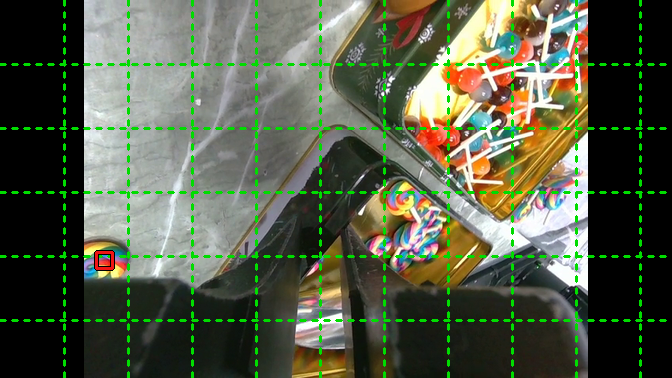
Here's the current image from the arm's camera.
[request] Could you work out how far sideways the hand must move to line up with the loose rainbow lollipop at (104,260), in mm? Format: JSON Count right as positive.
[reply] {"right_mm": -101}
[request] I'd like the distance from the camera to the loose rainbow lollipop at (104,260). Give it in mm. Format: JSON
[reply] {"value_mm": 142}
